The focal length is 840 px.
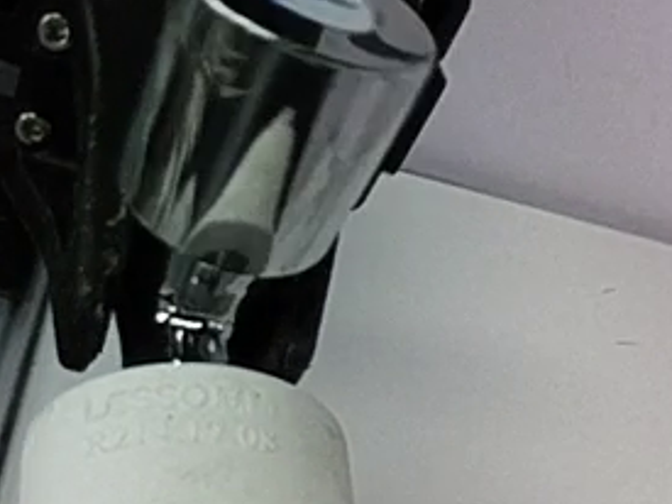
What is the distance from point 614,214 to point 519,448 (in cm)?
36.2

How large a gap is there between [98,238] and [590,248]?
79.9cm

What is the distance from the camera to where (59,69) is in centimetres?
14.3

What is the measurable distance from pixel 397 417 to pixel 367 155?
0.559 m

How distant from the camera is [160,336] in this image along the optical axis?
0.315ft

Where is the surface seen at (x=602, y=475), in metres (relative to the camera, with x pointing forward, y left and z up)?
(0.660, -0.222, -0.184)

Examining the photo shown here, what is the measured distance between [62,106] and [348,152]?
0.251 feet

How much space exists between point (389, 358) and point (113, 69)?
56.9cm

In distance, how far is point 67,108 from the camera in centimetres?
14.2

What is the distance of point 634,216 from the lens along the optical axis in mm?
911

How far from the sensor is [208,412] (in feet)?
0.258

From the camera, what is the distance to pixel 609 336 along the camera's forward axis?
30.34 inches

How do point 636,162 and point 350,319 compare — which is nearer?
point 350,319

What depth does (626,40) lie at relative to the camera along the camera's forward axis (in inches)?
29.28

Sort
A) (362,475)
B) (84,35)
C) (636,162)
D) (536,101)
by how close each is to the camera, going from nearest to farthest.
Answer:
(84,35), (362,475), (536,101), (636,162)

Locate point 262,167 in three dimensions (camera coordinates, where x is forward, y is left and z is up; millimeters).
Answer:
(84, 7, 8)

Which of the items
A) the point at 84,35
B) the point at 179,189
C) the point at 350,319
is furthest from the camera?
the point at 350,319

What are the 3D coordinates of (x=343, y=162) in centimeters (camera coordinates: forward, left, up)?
(8.7, -0.1, 0.9)

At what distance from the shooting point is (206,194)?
0.087 meters

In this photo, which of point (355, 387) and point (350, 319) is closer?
point (355, 387)

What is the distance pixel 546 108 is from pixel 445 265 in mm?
190

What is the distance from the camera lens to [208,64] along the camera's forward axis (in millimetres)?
80

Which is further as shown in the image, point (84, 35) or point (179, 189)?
point (84, 35)
